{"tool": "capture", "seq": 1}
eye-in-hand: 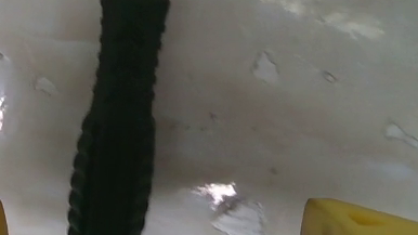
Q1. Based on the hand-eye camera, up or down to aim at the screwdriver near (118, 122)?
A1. up

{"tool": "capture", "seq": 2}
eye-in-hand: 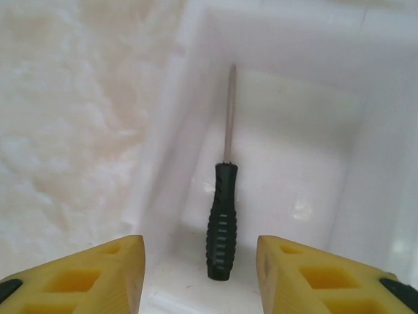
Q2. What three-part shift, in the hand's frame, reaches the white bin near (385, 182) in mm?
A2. right: 83, up: 0, forward: 38

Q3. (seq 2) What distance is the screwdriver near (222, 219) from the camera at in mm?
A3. 185

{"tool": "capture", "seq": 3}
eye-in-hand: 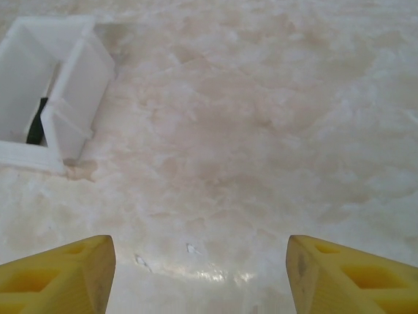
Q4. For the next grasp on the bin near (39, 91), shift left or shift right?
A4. left

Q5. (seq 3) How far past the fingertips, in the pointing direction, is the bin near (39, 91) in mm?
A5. 322

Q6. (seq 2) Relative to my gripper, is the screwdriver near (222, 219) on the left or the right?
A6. right

